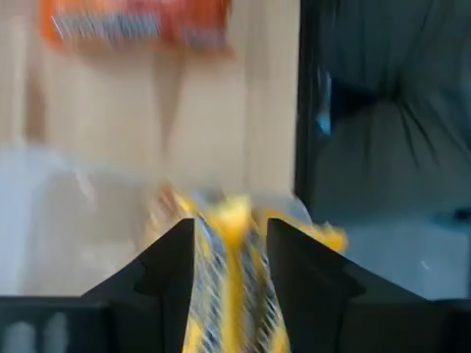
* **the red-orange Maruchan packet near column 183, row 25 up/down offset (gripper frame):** up by 8 centimeters
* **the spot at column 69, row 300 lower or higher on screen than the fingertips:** lower
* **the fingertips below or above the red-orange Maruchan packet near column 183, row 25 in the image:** below
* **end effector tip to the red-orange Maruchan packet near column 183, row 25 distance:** 18 centimeters
